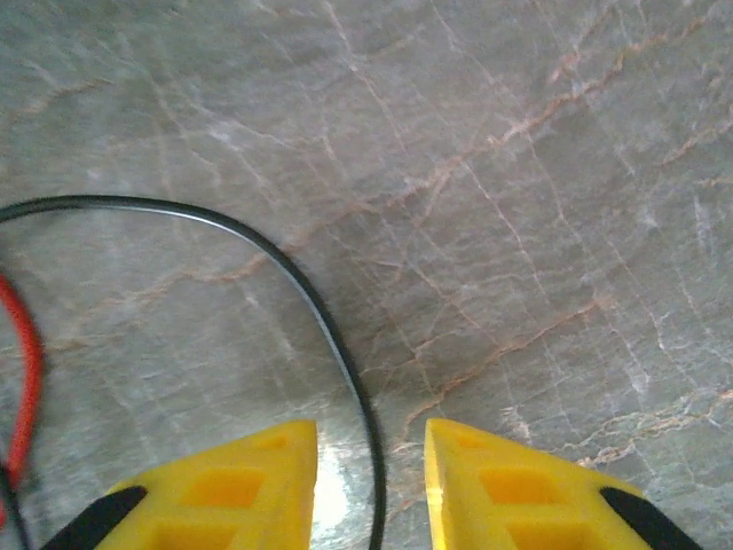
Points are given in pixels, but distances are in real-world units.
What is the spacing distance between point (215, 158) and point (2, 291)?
0.205 ft

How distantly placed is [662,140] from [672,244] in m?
0.026

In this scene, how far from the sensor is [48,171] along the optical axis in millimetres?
109

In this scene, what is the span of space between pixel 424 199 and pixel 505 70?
36mm

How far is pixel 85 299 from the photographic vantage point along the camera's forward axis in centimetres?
11.2

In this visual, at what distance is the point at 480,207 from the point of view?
0.110m

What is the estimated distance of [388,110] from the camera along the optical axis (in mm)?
108

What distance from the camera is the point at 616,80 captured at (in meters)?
0.107

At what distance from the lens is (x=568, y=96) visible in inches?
4.23

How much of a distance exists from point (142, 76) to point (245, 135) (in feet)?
0.092

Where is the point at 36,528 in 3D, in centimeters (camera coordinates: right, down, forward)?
(-8.9, 6.9, 11.9)

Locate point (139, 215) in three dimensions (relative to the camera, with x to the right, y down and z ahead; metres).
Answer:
(-0.057, -0.014, 0.110)

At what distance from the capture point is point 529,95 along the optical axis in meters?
0.107

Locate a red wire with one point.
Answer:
[29,355]

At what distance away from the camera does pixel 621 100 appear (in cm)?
10.8
